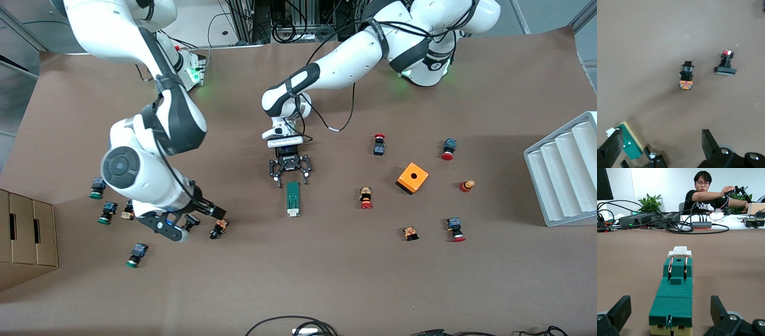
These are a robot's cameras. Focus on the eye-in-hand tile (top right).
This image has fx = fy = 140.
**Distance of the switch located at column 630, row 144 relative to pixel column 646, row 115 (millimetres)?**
Close to 104 mm.

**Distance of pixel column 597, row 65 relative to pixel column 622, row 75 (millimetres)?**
Close to 82 mm.

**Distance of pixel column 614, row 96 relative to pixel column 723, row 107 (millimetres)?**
Close to 331 mm.

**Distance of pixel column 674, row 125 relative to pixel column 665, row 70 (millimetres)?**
Close to 176 mm.

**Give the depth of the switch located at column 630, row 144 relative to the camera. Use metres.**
Looks like 0.407 m.

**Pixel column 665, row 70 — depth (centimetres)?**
Roughly 38.8 cm from the viewpoint.

